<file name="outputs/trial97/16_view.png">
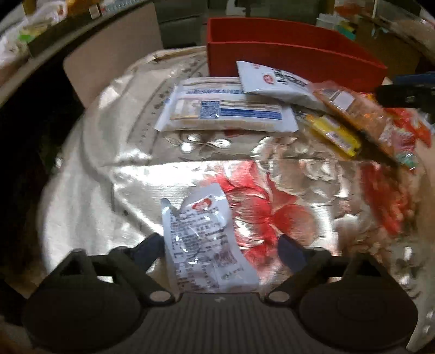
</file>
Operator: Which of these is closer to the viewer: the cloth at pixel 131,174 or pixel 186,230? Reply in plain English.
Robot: The nearer one is pixel 186,230.
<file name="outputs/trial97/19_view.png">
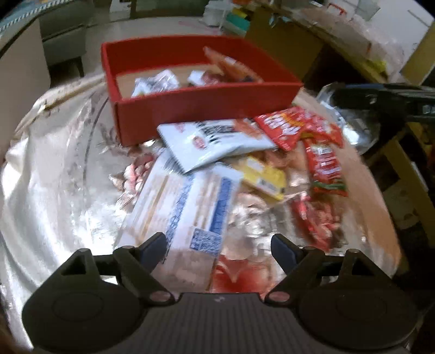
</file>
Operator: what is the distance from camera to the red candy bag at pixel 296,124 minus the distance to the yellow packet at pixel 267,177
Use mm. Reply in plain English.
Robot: 49 mm behind.
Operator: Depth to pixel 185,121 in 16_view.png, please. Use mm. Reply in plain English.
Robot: Somewhere near 193 mm.
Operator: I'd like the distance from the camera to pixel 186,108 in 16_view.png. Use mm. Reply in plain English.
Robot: Its depth is about 199 mm.
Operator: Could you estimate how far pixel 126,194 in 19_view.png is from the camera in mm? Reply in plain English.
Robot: Maybe 194 mm.
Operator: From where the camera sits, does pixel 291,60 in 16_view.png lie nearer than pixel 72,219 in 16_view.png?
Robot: No.
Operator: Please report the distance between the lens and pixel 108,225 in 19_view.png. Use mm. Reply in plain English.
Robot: The depth is 173 mm.
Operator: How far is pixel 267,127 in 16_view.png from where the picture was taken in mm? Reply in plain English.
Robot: It's about 191 mm away.
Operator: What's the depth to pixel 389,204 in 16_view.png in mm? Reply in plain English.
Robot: 154 mm from the camera.
